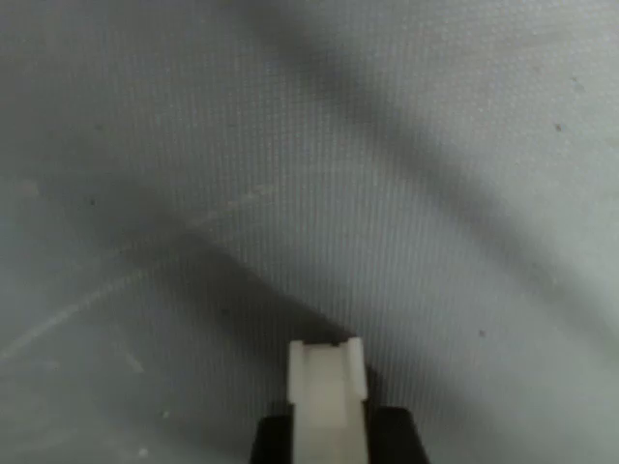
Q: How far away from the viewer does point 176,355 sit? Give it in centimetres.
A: It's roughly 10.5 cm from the lens.
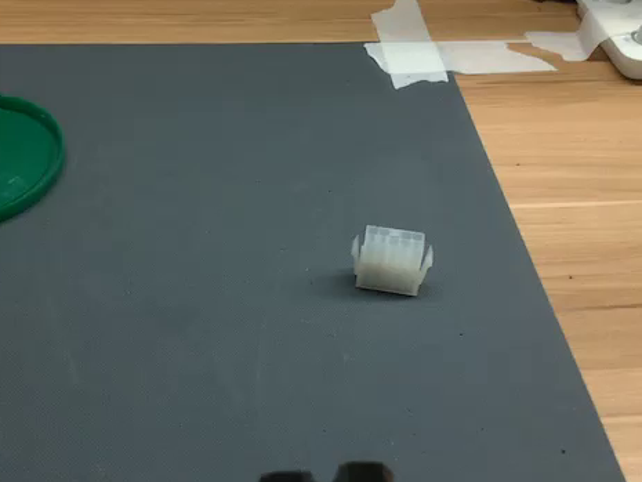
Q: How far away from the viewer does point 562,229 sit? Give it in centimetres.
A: It's roughly 36.9 cm from the lens.
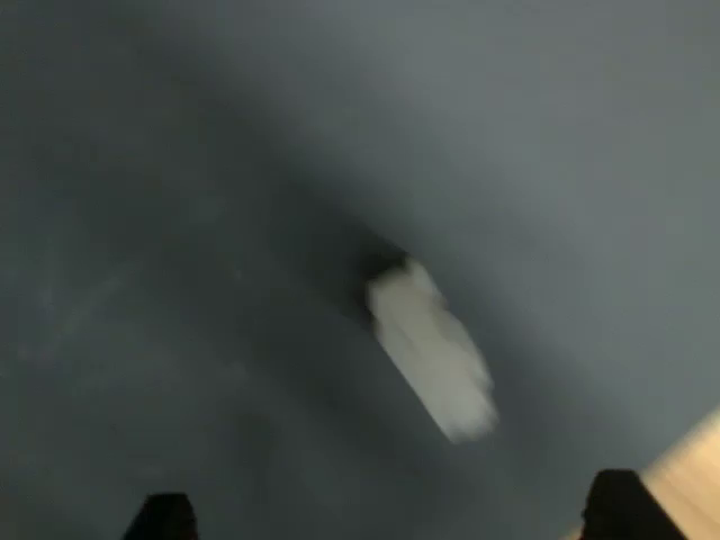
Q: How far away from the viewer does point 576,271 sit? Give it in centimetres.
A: It's roughly 14.3 cm from the lens.
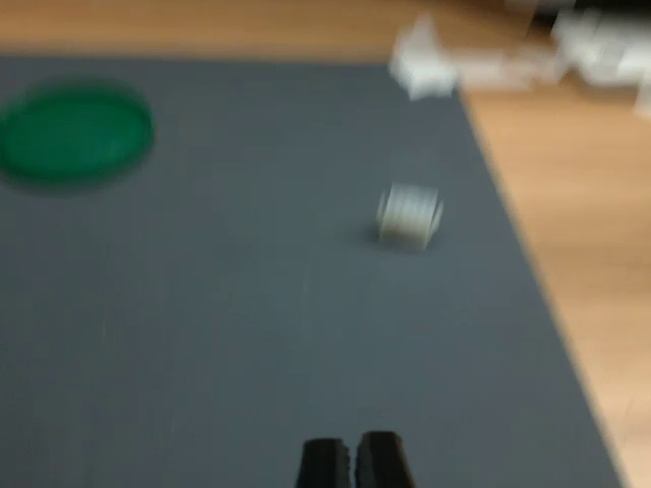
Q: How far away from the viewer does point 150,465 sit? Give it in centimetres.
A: It's roughly 22.8 cm from the lens.
